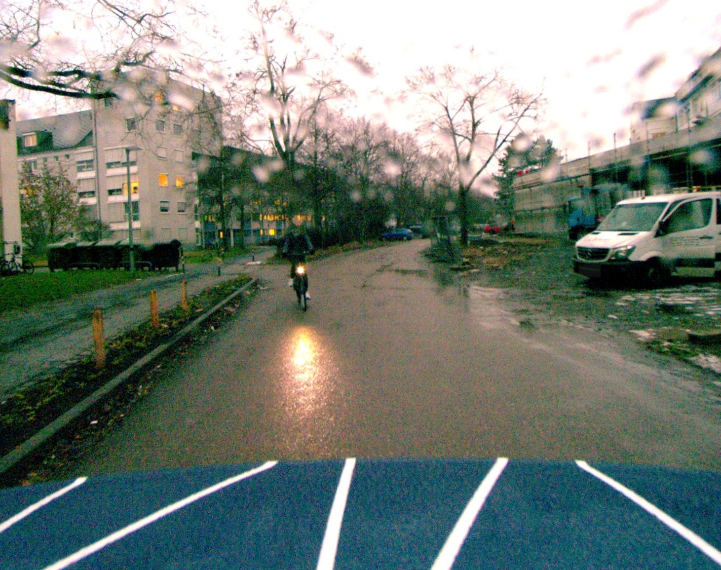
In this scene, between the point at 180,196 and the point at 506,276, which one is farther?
the point at 180,196

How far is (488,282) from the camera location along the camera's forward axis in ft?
44.0

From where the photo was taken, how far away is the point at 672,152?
24055mm

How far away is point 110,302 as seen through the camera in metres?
10.3

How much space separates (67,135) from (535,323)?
6217 centimetres

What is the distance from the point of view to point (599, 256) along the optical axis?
11368 mm

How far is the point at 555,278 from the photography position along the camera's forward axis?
14070mm

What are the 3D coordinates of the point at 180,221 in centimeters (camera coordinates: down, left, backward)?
(-752, 2107, -5184)

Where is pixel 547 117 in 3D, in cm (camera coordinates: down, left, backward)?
(-773, -860, -2004)

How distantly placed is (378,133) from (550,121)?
51.6 ft

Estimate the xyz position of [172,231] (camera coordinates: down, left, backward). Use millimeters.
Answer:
(-6190, 21551, -50742)

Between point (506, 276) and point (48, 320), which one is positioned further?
point (506, 276)

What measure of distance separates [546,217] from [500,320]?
32.1 metres

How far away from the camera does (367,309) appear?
9.85m

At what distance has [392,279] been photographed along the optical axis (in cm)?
1493

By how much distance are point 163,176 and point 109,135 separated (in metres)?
7.60

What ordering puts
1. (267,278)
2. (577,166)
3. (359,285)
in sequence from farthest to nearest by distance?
(577,166), (267,278), (359,285)

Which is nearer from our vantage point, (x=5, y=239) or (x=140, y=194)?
(x=5, y=239)

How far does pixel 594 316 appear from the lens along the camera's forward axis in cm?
855

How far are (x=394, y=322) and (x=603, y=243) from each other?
642 centimetres

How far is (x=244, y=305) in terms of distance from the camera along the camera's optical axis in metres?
10.4

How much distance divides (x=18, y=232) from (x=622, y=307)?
26281 millimetres

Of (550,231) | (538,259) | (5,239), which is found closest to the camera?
(538,259)
